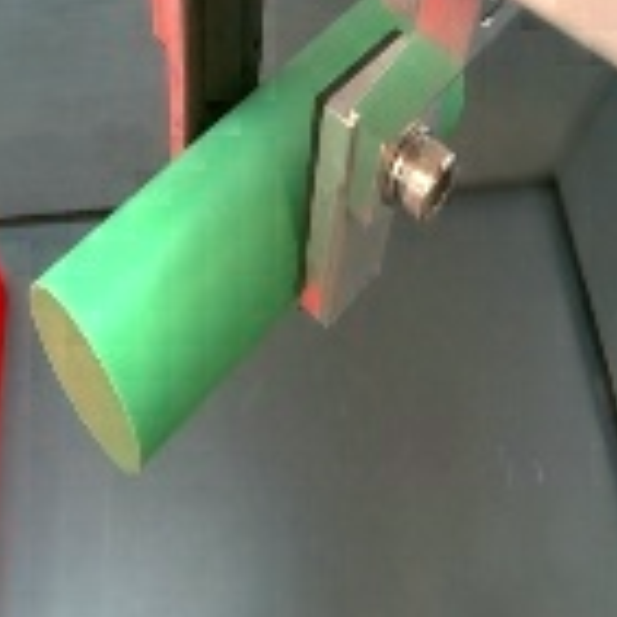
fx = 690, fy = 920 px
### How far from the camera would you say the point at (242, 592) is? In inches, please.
12.1 in

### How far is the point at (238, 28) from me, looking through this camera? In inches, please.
5.6 in

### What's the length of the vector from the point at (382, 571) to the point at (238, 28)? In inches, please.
8.8 in

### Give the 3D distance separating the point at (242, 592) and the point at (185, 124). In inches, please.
8.1 in

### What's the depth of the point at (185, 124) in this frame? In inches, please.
5.7 in

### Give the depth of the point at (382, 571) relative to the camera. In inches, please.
12.4 in

